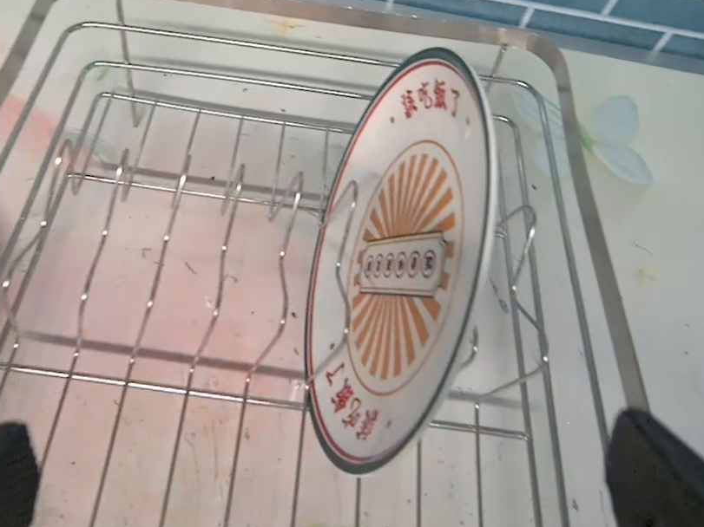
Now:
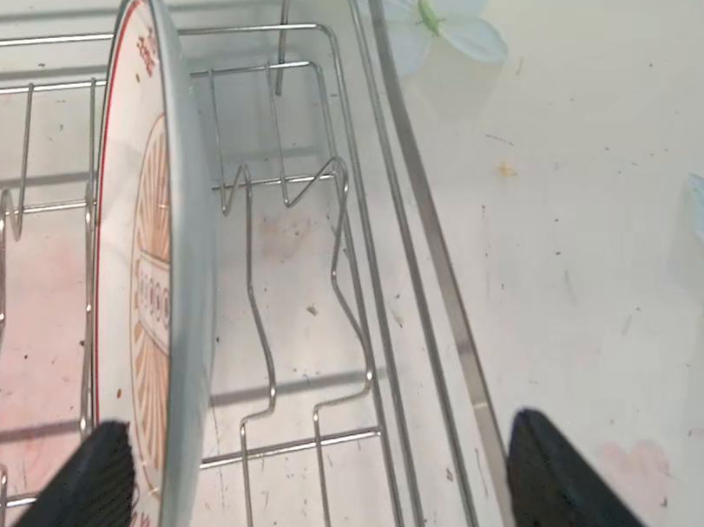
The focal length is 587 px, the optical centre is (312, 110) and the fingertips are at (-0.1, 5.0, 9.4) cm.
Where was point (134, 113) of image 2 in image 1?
[380, 145]
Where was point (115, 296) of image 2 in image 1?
[332, 280]
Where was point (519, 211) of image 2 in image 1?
[653, 310]
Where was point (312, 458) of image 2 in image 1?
[467, 449]
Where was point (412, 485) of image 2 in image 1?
[544, 501]
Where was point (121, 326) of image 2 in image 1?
[336, 301]
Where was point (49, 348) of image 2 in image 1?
[270, 311]
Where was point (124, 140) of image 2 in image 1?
[363, 164]
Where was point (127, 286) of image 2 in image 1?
[345, 272]
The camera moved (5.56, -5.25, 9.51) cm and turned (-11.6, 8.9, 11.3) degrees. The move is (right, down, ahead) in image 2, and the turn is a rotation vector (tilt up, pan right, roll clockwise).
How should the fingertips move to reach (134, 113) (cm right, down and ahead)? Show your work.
Same point in image 1: (380, 145)
Lens distortion: small
With the camera's turn undone = (380, 145) rotated by (11.6, -8.9, -11.3) degrees = (283, 21)
Parallax in x = 283 - 134 = 149 px
Pixels from centre = 283 - 312 = -29 px
Depth = (focal length * move right - pixels from centre * move ahead) / parallax = (587 * 5.56 - (-29) * 9.51) / 149 = (3263.72 - (-275.79)) / 149 = 3539.51 / 149 = 23.8 cm
Right of the camera = (x - centre x) * depth / focal length = (134 - 312) * 23.8 / 587 = -7.2 cm
Down from the camera = (y - centre y) * depth / focal length = (113 - 110) * 23.8 / 587 = 0.1 cm
From the fingertips = (right, down, depth) - fingertips = (-7.2, 0.1, 23.8) - (-0.1, 5.0, 9.4) = (-7.1, -4.9, 14.4) cm
If I closed now, would that point be between the fingertips? no
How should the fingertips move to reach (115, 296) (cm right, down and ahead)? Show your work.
Same point in image 1: (332, 280)
Lens distortion: small
With the camera's turn undone = (332, 280) rotated by (11.6, -8.9, -11.3) degrees = (262, 160)
Parallax in x = 262 - 115 = 147 px
Pixels from centre = 262 - 312 = -50 px
Depth = (focal length * move right - pixels from centre * move ahead) / parallax = (587 * 5.56 - (-50) * 9.51) / 147 = (3263.72 - (-475.5)) / 147 = 3739.22 / 147 = 25.4 cm
Right of the camera: about -8.5 cm
Down from the camera: about 7.5 cm
From the fingertips = (right, down, depth) - fingertips = (-8.5, 7.5, 25.4) - (-0.1, 5.0, 9.4) = (-8.4, 2.5, 16.0) cm
If I closed now, would that point be between the fingertips? no
